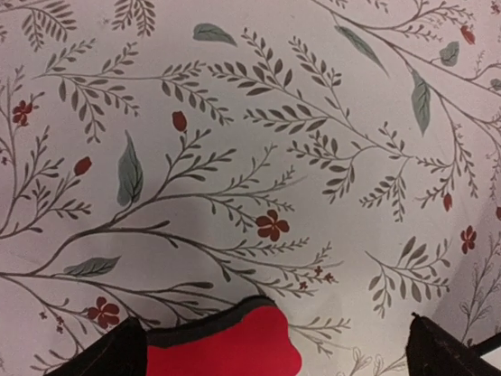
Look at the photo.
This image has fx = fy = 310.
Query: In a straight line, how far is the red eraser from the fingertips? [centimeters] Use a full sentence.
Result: The distance separating the red eraser from the fingertips is 3 centimetres.
